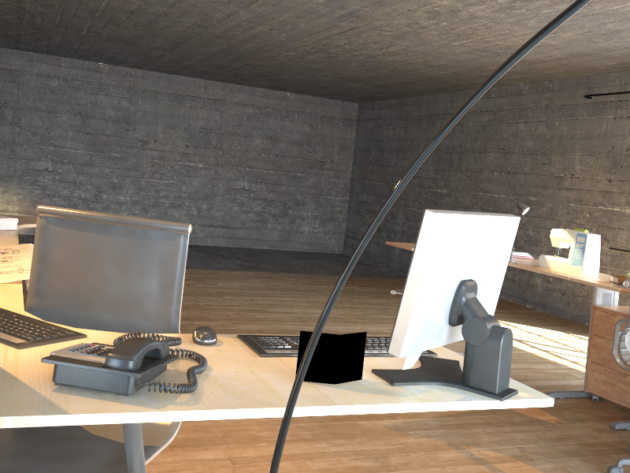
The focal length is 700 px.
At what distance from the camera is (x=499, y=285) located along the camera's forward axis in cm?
181

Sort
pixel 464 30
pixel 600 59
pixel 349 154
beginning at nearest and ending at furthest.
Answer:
pixel 464 30 < pixel 600 59 < pixel 349 154

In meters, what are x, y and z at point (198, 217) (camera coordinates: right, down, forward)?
(-1.83, -0.31, 10.93)

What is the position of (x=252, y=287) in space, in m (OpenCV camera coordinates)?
(-0.63, 0.51, 7.11)

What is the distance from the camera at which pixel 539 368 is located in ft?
16.6

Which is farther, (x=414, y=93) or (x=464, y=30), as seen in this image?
(x=414, y=93)

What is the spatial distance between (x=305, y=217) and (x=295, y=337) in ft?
32.2

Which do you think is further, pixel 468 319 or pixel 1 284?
pixel 1 284

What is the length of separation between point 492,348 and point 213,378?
60 cm

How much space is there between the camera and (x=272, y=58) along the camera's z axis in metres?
8.05

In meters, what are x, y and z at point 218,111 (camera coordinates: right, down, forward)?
(-1.53, -1.97, 10.84)

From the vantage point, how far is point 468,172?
890 cm

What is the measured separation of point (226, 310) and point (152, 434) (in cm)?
405

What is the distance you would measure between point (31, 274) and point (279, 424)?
5.85 ft

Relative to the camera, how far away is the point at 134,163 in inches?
410

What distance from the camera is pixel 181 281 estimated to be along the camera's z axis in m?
1.81

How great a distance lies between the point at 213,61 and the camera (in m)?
8.70

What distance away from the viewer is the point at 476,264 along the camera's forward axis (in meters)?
1.64

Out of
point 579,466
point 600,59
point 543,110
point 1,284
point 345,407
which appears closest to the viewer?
point 345,407

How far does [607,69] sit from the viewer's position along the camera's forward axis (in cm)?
671

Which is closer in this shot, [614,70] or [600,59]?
[600,59]

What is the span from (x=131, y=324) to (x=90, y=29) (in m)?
6.34

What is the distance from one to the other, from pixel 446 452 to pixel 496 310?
4304mm
